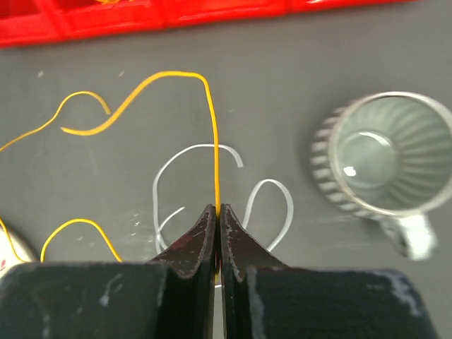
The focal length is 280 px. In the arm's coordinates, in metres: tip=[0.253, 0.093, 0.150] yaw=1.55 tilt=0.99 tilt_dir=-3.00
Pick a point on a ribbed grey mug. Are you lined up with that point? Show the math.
Ribbed grey mug: at (382, 158)
Spot straight below the gripper: (251, 204)
Offset right in the image ≈ 0.123 m
Offset up in the image ≈ 0.044 m
Image right, in the arm's axes = (cos(yaw), sin(yaw)) = (cos(1.55), sin(1.55)) = (0.021, 1.000)
Image up, in the arm's axes = (-sin(yaw), cos(yaw)) = (-1.000, 0.021)
Move = offset right · image right + offset up · image up = 0.123 · (0.021, 1.000) + 0.044 · (-1.000, 0.021) = (-0.041, 0.124) m
Goal = tip + move = (0.253, 0.093) + (-0.041, 0.124) = (0.212, 0.217) m
Length of the move = √((-0.041)² + 0.124²) = 0.131 m
Lined up (within 0.02 m)? 0.131 ≥ 0.02, so no
